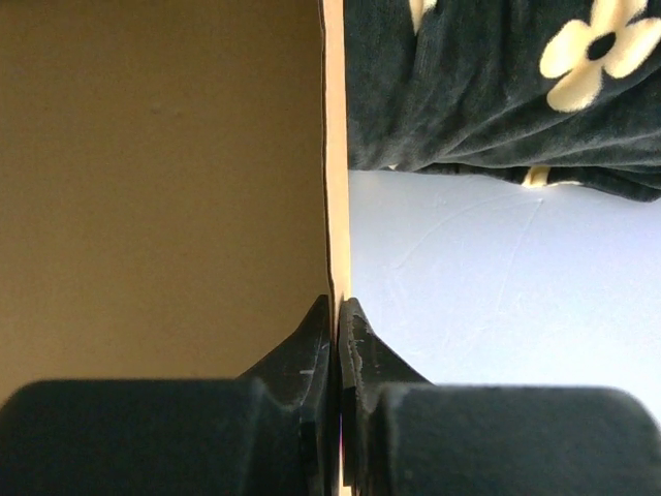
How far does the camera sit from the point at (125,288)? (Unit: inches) 6.9 in
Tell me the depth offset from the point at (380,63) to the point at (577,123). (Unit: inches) 2.2 in
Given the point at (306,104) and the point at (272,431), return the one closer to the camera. the point at (272,431)
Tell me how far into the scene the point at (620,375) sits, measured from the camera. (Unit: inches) 20.3 in
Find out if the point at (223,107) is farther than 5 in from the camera yes
